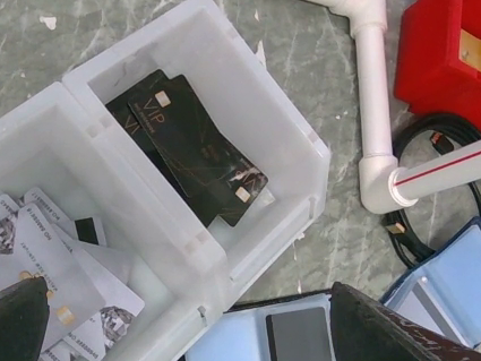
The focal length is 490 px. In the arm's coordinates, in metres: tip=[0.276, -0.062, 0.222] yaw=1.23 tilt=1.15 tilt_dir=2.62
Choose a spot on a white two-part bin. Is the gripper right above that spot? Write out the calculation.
White two-part bin: pixel (57, 146)
Spot straight below the gripper: (90, 319)
Error right in the picture ≈ -0.031 m
Error up in the picture ≈ 0.113 m
Picture right, in the arm's axes = (cos(yaw), sin(yaw)) = (cos(1.23), sin(1.23)) = (0.334, 0.942)
Picture up, in the arm's axes = (-sin(yaw), cos(yaw)) = (-0.942, 0.334)
Move = error right × picture right + error up × picture up = -0.031 × (0.334, 0.942) + 0.113 × (-0.942, 0.334) = (-0.117, 0.009) m
Target = tip + move = (0.276, -0.062) + (-0.117, 0.009) = (0.159, -0.053) m
Distance to move = √((-0.117)² + 0.009²) = 0.117 m
Lined up (within 0.02 m)? 0.117 ≥ 0.02, so no
